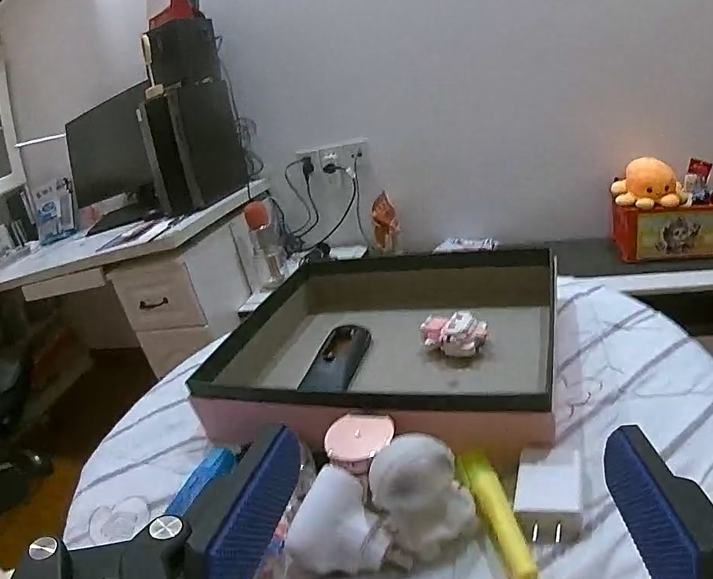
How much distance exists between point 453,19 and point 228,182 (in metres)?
0.824

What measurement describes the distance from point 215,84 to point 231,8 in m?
0.289

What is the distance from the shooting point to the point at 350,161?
1.460 metres

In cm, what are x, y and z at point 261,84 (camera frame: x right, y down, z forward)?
(-33.3, -66.2, 143.1)

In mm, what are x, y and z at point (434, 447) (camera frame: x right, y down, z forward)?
(39, 83, 237)

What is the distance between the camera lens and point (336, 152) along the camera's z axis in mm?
1461

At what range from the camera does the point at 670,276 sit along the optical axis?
101.5 centimetres

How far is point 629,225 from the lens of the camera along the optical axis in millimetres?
1091

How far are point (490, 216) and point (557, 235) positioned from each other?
0.222 m

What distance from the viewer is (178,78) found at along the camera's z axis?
1.218 m

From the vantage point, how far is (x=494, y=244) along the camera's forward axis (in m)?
1.393

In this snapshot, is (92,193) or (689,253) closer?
(689,253)

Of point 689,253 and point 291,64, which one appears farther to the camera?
point 291,64

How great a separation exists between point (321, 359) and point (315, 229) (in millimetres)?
1207

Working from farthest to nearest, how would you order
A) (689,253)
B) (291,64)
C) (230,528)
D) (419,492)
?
(291,64)
(689,253)
(419,492)
(230,528)

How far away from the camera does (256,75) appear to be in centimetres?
142.1

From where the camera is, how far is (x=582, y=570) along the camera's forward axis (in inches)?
7.49

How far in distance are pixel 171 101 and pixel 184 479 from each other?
115.3 cm

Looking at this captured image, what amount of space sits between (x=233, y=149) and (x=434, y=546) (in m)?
1.417

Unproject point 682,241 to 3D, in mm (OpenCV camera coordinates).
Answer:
(865, -141, 1050)

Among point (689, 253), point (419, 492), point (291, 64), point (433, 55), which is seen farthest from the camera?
point (291, 64)

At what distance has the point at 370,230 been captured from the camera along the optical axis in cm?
154.1

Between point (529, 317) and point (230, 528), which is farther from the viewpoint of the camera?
point (529, 317)
